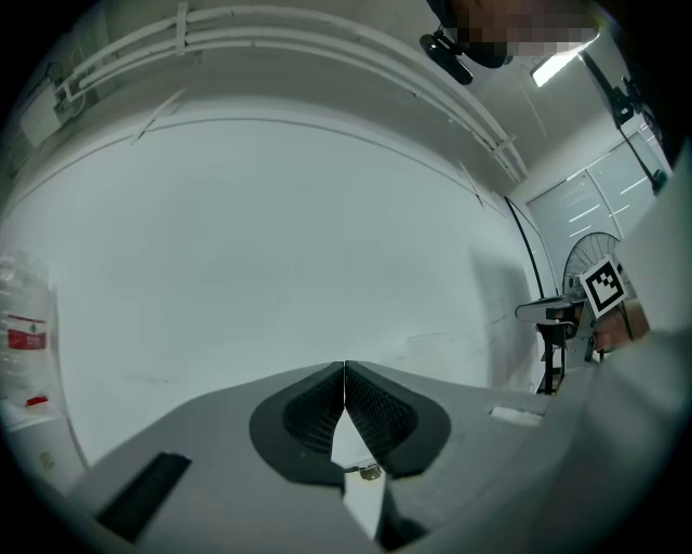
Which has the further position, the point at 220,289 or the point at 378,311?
the point at 378,311

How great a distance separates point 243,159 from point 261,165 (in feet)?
0.282

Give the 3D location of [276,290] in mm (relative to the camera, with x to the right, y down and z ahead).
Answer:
(-190, 37, 427)

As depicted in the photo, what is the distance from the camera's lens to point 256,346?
14.39 inches

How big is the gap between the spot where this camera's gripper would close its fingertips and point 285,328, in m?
0.347

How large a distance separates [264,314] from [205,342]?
0.566 ft

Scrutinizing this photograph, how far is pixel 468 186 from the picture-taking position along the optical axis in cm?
127.8

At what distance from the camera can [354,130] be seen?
86.6cm

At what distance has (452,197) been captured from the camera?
1.004 meters

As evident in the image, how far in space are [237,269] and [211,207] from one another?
255mm

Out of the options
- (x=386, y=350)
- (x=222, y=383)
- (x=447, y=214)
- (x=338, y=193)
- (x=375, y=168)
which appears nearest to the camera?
(x=222, y=383)

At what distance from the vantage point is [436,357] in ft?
1.176

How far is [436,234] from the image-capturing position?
0.760m

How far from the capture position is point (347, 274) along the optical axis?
1.690 ft

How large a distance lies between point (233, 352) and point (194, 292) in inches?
7.58

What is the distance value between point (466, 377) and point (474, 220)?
1.096 m

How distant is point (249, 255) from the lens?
42.8 centimetres

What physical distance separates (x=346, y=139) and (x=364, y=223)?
637 mm

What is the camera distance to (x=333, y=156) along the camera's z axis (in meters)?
0.692

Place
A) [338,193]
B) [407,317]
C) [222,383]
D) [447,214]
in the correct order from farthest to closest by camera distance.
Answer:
[447,214] > [338,193] > [407,317] > [222,383]

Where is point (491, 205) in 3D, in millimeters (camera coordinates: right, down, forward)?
(1682, -835, 1427)

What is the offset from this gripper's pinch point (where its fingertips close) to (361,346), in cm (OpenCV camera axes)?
(3.9, 15.1, 34.6)

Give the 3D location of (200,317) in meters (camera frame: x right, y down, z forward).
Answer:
(-0.376, 0.105, 0.335)

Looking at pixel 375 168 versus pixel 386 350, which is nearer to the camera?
pixel 386 350

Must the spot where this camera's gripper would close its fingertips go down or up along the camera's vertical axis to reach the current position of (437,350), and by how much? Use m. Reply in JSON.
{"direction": "down", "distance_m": 0.133}

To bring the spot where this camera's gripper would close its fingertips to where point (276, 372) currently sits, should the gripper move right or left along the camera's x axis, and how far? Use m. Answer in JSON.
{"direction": "left", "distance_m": 0.183}

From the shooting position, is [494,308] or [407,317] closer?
[407,317]
